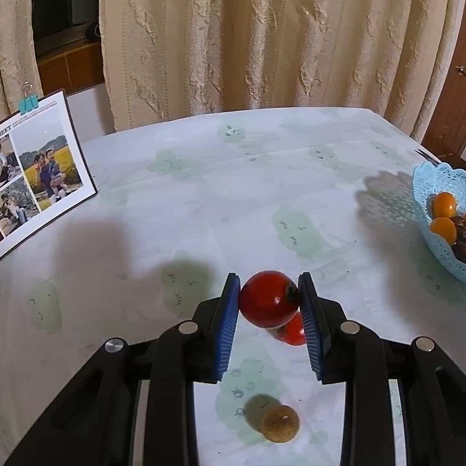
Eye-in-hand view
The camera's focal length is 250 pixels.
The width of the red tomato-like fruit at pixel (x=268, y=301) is 1in.
